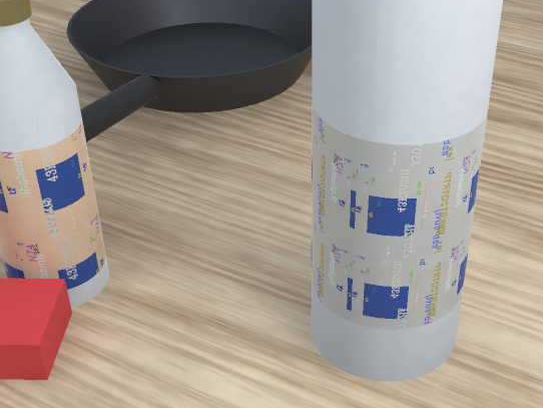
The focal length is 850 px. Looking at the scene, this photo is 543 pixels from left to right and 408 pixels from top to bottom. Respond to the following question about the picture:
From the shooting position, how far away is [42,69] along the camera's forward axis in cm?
46.6

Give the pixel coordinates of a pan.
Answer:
(191, 44)

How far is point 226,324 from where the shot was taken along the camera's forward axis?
52.3 cm

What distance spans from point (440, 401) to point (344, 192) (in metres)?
0.136

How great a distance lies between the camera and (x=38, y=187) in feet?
1.598

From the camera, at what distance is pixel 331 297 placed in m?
0.465

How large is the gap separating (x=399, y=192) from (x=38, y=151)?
202 millimetres

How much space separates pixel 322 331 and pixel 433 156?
0.140 metres

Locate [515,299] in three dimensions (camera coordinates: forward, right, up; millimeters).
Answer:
(534, 155, -60)

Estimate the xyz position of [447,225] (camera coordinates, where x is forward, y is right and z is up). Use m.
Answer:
(0.425, 0.088, -0.011)

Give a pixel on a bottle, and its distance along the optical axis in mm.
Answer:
[31, 147], 473 mm

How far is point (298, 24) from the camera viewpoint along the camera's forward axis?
2.789ft

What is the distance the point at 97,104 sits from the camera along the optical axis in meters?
0.633

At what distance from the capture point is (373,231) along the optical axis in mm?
422

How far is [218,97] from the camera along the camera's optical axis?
0.729m
